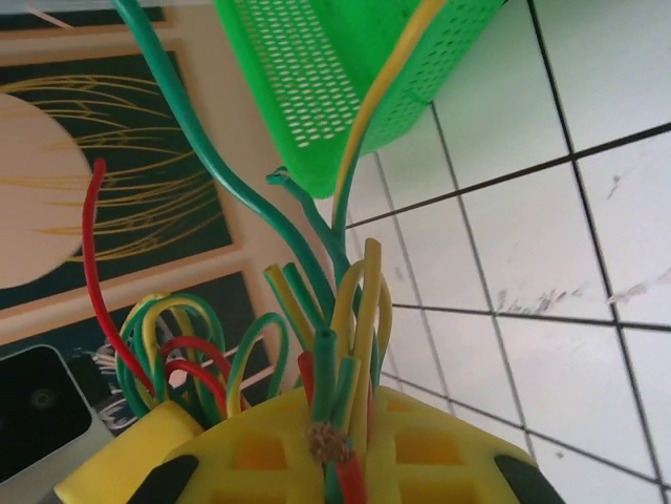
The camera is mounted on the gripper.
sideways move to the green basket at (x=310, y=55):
Left by 2.6 centimetres
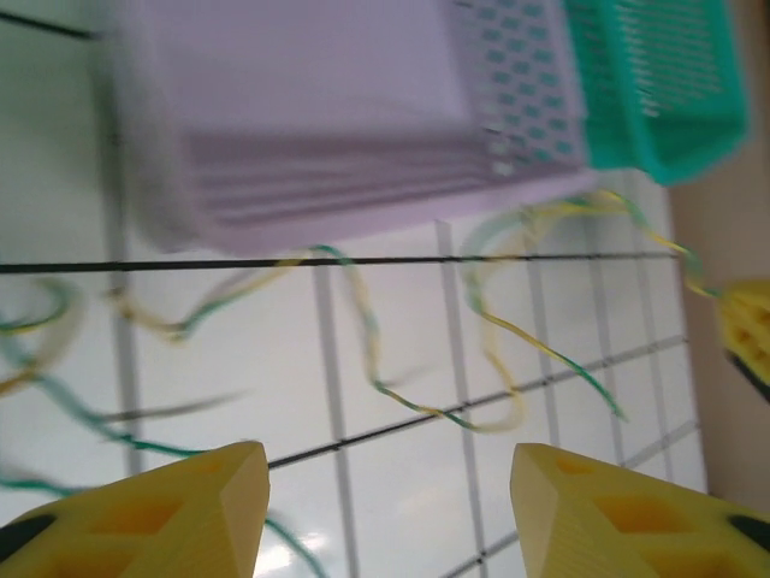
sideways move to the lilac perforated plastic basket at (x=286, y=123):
Left by 5.4 centimetres
